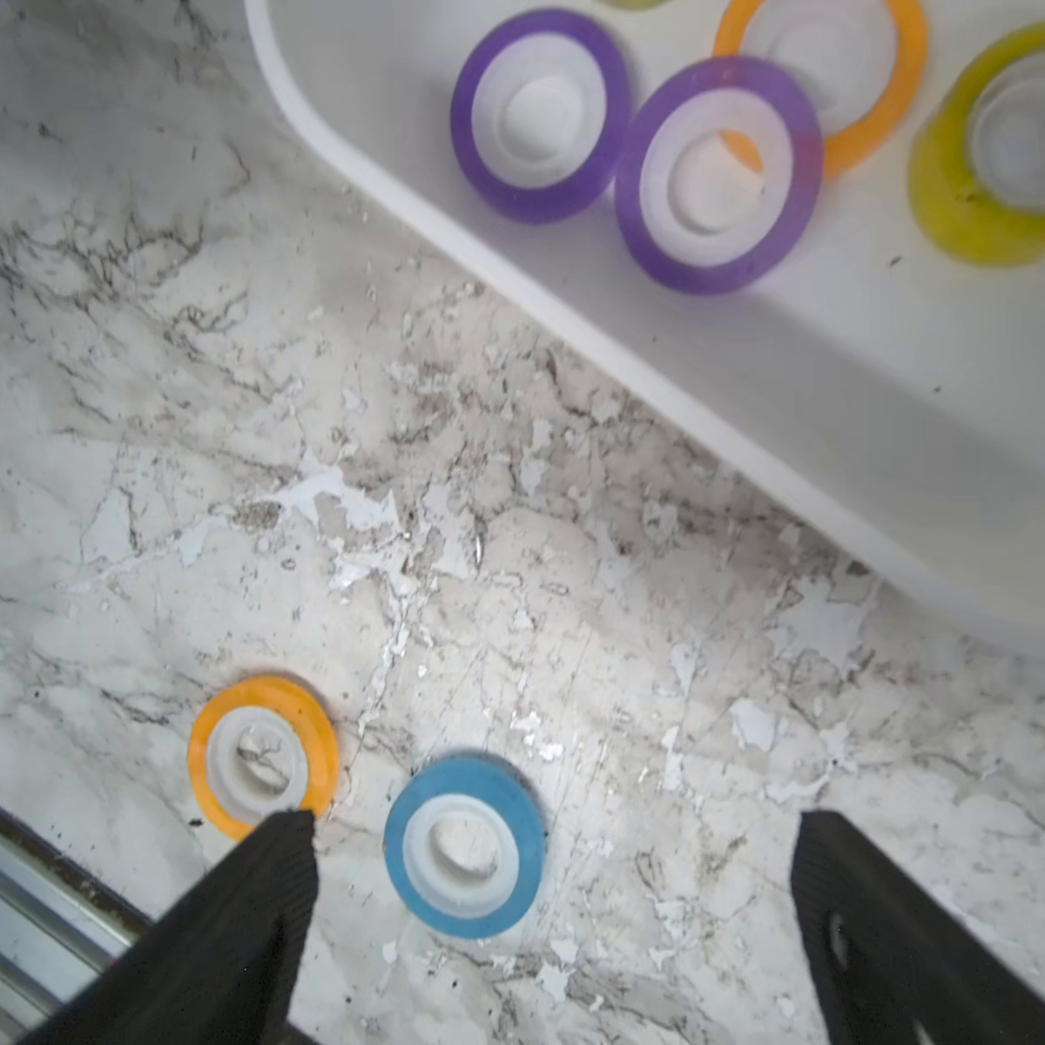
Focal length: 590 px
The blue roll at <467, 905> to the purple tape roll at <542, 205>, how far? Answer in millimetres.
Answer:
209 mm.
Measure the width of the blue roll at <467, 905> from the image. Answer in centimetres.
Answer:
5 cm.
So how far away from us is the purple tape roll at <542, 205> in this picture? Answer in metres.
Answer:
0.17 m.
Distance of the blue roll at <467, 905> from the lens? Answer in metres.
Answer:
0.19 m.
